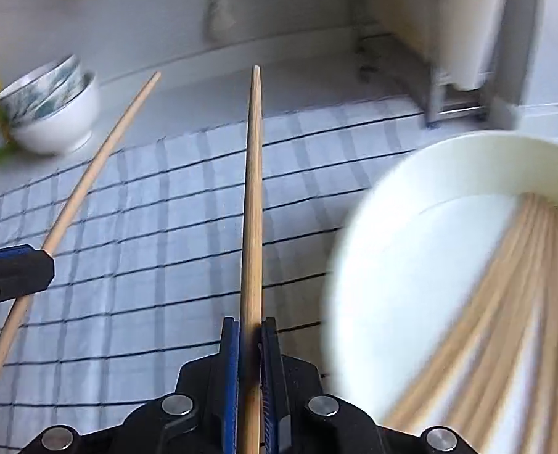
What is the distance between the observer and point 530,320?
0.684ft

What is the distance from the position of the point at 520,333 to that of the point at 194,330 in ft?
0.75

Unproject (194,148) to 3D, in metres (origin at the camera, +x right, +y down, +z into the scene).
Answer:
(-0.086, -0.081, 0.379)

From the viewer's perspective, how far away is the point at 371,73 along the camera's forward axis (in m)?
0.47

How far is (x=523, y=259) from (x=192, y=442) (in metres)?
0.26

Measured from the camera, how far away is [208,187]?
36.2 centimetres

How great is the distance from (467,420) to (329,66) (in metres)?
0.46

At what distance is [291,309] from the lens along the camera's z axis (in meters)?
0.27

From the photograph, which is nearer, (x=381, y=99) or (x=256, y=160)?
(x=256, y=160)

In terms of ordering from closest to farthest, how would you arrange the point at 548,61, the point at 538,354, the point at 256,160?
1. the point at 256,160
2. the point at 538,354
3. the point at 548,61

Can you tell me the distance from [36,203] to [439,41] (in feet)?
1.53

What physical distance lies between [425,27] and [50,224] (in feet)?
1.46

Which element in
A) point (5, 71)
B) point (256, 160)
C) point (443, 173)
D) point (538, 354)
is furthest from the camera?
point (5, 71)

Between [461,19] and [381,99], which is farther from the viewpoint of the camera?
[381,99]

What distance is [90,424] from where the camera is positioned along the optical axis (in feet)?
0.74

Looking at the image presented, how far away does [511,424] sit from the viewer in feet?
0.56

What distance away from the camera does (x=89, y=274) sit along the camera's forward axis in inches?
12.35

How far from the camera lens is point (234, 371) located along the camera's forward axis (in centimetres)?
9.2

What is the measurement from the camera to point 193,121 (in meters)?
0.45

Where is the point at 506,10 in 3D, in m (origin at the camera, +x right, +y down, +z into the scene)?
(0.232, -0.217, 0.284)

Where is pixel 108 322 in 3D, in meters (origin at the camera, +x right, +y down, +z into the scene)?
(-0.138, 0.077, 0.280)

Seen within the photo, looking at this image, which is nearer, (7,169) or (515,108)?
(515,108)

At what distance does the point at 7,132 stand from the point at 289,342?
1.745 ft
